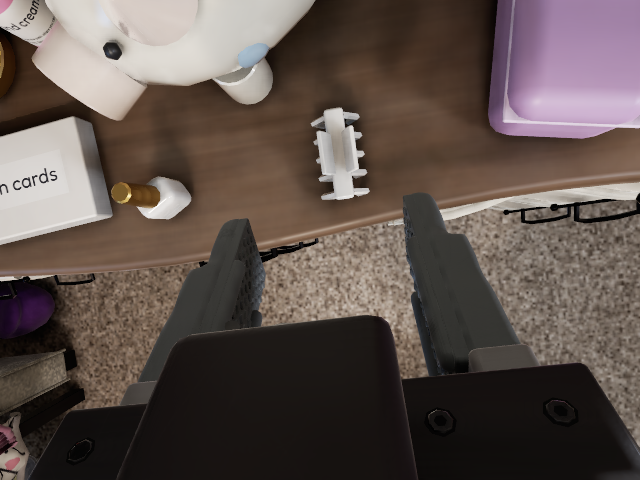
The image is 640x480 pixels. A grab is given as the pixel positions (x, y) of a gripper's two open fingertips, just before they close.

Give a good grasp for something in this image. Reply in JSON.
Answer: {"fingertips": [[132, 222], [172, 171]]}

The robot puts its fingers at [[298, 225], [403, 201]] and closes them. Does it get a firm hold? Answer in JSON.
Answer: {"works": false, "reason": "slips"}

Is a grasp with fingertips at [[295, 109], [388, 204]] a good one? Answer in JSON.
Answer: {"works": true}

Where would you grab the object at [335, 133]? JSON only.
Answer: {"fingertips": [[302, 165], [381, 152]]}

